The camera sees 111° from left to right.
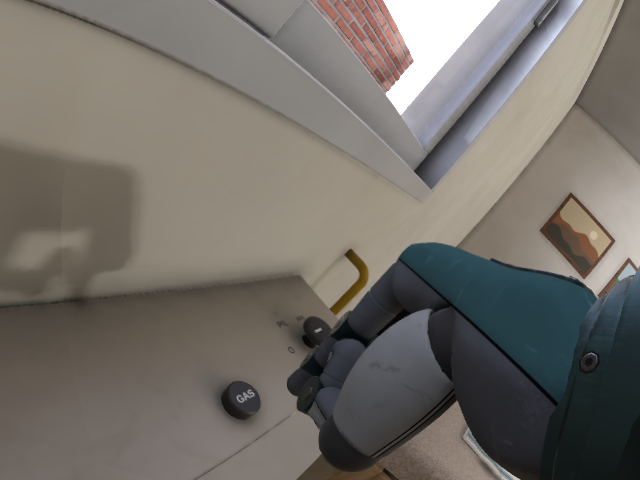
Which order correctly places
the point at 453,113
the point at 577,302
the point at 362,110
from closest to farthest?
the point at 577,302, the point at 362,110, the point at 453,113

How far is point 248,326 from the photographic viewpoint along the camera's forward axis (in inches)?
11.51

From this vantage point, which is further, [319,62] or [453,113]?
[453,113]

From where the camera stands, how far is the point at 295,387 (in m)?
0.155

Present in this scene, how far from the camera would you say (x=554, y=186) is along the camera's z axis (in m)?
2.144

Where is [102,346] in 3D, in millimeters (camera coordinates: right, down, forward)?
(-140, 69, 173)

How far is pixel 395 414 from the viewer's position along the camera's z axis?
3.02 inches

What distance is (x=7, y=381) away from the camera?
0.350 ft

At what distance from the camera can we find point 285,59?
164mm

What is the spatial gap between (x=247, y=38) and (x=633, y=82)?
7.865ft

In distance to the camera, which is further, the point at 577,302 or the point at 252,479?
the point at 252,479

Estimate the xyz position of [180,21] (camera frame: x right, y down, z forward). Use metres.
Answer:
(-0.059, -0.092, 0.109)

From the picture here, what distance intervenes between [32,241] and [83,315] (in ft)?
0.227

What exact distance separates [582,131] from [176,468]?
10.112 ft

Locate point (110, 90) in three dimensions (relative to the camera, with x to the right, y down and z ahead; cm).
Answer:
(-9.1, -6.5, 11.3)

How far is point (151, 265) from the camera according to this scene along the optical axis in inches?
8.68

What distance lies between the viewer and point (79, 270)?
170 millimetres

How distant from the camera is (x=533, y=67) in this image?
0.489 m

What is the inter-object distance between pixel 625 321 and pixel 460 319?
0.041 meters

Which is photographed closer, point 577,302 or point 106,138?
point 577,302

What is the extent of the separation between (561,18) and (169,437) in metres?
0.877

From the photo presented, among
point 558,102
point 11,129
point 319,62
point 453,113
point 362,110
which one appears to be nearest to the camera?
point 11,129

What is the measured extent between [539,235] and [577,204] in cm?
41.9
